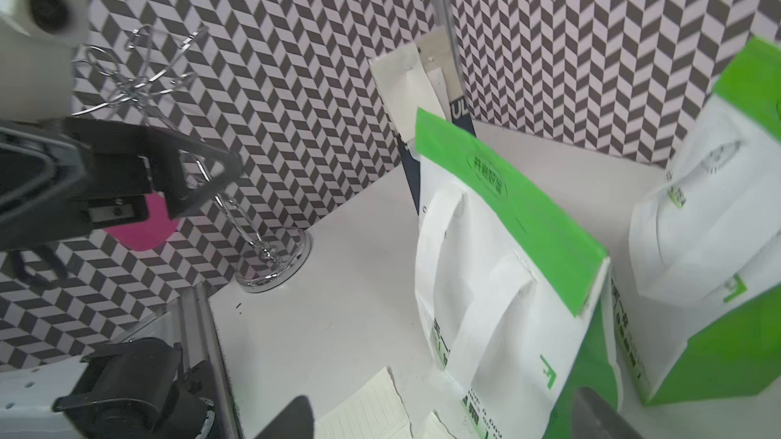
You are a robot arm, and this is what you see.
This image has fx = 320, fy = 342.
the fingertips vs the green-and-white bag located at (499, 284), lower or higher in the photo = lower
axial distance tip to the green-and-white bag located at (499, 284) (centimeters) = 9
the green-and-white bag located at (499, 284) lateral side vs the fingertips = right
